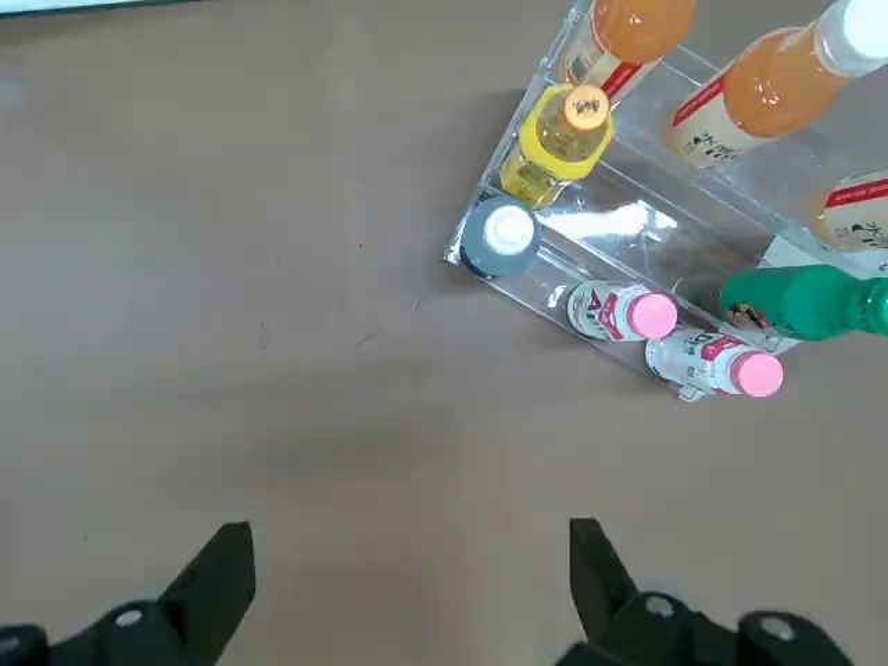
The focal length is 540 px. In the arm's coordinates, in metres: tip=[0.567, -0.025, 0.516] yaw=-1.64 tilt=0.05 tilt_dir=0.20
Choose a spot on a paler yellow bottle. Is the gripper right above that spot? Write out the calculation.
Paler yellow bottle: at (565, 135)
Going straight down, the gripper lands at: (445, 351)
Offset right in the image ≈ 0.085 m
Offset up in the image ≈ 0.172 m
Image right, in the arm's axes = (cos(yaw), sin(yaw)) = (cos(-1.64), sin(-1.64)) = (-0.069, -0.998)
Image up, in the arm's axes = (-sin(yaw), cos(yaw)) = (0.998, -0.069)
Move = offset right * image right + offset up * image up = 0.085 * (-0.069, -0.998) + 0.172 * (0.998, -0.069) = (0.166, -0.097) m
Goal = tip + move = (0.567, -0.025) + (0.166, -0.097) = (0.733, -0.122) m
Length of the move = sqrt(0.166^2 + (-0.097)^2) = 0.192 m
Lined up (within 0.02 m)? 0.192 >= 0.02, so no
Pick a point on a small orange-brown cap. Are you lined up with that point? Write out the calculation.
Small orange-brown cap: at (587, 104)
Going straight down, the gripper lands at: (445, 351)
Offset right in the image ≈ 0.096 m
Offset up in the image ≈ 0.186 m
Image right, in the arm's axes = (cos(yaw), sin(yaw)) = (cos(-1.64), sin(-1.64)) = (-0.069, -0.998)
Image up, in the arm's axes = (-sin(yaw), cos(yaw)) = (0.998, -0.069)
Move = offset right * image right + offset up * image up = 0.096 * (-0.069, -0.998) + 0.186 * (0.998, -0.069) = (0.179, -0.109) m
Goal = tip + move = (0.567, -0.025) + (0.179, -0.109) = (0.746, -0.134) m
Length of the move = sqrt(0.179^2 + (-0.109)^2) = 0.210 m
Lined up (within 0.02 m)? 0.210 >= 0.02, so no
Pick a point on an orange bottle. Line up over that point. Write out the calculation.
Orange bottle: at (791, 75)
Going straight down, the gripper lands at: (445, 351)
Offset right in the image ≈ 0.203 m
Offset up in the image ≈ 0.190 m
Image right, in the arm's axes = (cos(yaw), sin(yaw)) = (cos(-1.64), sin(-1.64)) = (-0.069, -0.998)
Image up, in the arm's axes = (-sin(yaw), cos(yaw)) = (0.998, -0.069)
Move = offset right * image right + offset up * image up = 0.203 * (-0.069, -0.998) + 0.190 * (0.998, -0.069) = (0.176, -0.216) m
Goal = tip + move = (0.567, -0.025) + (0.176, -0.216) = (0.743, -0.241) m
Length of the move = sqrt(0.176^2 + (-0.216)^2) = 0.279 m
Lined up before moving (within 0.02 m)? 0.279 >= 0.02, so no
